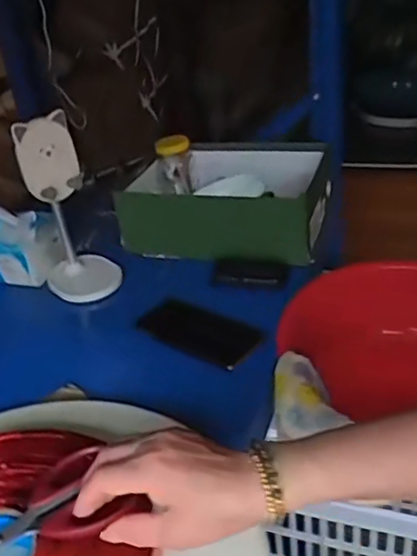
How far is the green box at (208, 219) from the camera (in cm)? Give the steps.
Edge pixels: (113, 200), (328, 200)
Actual size ≈ 35.0 cm
Size in pixels = 328 - 113 = 215 px
Focal length ≈ 600 px
Distance = focal length * actual size / size in pixels = 600 * 35.0 / 215 = 97.7 cm
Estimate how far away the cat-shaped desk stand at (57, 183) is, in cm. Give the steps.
Edge pixels: (27, 120), (94, 302)
Actual size ≈ 27.0 cm
Size in pixels = sqrt((94 - 27)^2 + (302 - 120)^2) = 194 px
Distance = focal length * actual size / size in pixels = 600 * 27.0 / 194 = 83.5 cm
